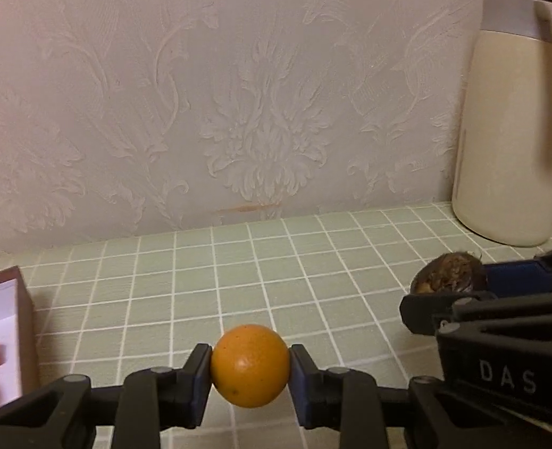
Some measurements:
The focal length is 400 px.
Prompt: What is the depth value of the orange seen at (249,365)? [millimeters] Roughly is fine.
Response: 130 mm

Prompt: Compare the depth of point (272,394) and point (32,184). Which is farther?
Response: point (32,184)

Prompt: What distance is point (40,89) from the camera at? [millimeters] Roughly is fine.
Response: 338 mm

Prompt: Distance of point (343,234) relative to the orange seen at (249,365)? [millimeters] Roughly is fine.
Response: 279 mm

